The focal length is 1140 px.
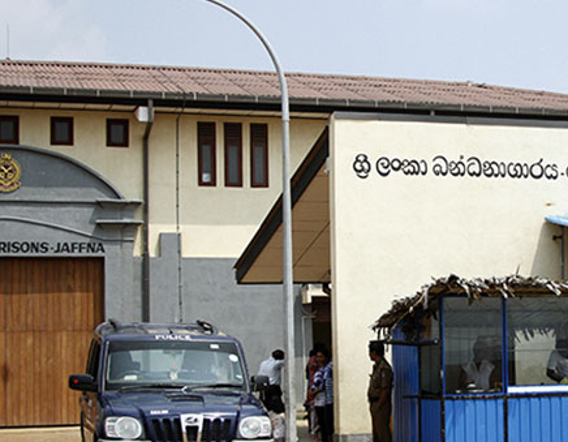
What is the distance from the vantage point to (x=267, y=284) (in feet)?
82.5

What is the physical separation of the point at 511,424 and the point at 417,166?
4.26 m

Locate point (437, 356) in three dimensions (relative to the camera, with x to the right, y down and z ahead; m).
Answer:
(1.89, 1.67, 13.89)

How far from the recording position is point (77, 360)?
965 inches

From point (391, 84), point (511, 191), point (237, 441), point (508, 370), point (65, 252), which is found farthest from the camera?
point (391, 84)

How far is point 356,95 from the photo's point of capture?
27.4m

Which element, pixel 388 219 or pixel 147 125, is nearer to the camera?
pixel 388 219

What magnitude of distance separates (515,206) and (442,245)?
137 centimetres

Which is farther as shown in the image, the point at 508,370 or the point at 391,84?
the point at 391,84

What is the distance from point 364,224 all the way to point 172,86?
1129 centimetres

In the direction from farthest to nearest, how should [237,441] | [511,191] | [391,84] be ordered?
1. [391,84]
2. [511,191]
3. [237,441]

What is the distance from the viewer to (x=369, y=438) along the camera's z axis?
15.7 metres

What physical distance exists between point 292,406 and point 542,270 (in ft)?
14.5

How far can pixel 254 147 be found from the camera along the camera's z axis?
1025 inches

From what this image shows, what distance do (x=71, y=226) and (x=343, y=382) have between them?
10601 millimetres

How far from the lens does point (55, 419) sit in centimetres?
2442

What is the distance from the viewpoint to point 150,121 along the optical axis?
81.8 ft

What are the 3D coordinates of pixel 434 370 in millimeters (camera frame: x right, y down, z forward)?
(1863, 1853, 13943)

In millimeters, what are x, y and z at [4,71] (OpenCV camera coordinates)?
(-6617, -3539, 27444)

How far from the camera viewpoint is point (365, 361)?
51.6 ft

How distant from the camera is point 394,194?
53.2ft

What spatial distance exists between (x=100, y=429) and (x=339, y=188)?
5.93 metres

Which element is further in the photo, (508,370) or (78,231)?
(78,231)
